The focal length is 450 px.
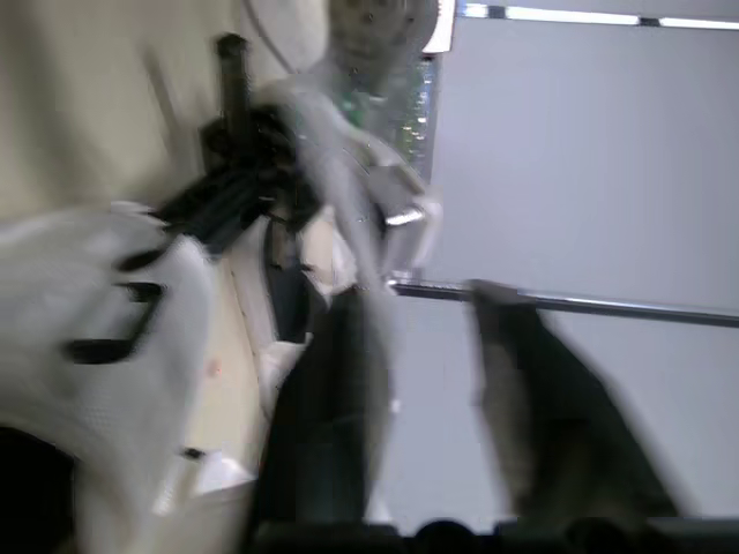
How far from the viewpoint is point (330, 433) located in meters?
0.07

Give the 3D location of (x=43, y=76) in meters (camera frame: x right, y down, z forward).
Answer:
(-0.124, -0.077, 0.170)

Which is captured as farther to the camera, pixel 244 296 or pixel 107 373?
pixel 244 296

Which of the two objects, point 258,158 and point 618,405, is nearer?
point 618,405

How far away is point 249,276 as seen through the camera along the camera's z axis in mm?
353

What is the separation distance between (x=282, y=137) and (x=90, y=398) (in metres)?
0.14

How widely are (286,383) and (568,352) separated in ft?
0.15

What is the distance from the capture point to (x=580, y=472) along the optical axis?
0.220ft

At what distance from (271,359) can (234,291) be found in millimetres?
89

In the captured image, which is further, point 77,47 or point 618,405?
point 77,47

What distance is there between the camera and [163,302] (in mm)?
143

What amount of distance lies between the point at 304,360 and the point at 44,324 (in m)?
0.08

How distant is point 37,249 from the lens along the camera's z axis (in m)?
0.14

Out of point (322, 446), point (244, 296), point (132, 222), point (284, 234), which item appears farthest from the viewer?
point (244, 296)

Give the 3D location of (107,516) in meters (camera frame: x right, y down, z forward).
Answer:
(-0.067, 0.061, 0.114)

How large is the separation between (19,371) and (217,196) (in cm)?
10.5

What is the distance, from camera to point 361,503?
0.07m

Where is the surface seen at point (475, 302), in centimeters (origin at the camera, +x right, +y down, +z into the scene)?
(2.2, 0.5, 9.4)

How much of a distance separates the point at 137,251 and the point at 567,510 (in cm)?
14.1

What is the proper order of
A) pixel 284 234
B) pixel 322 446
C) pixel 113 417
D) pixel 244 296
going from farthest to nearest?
pixel 244 296 > pixel 284 234 > pixel 113 417 > pixel 322 446

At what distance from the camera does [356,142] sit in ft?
0.68

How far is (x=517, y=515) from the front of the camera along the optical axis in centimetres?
7.6

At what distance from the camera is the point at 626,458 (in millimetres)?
63
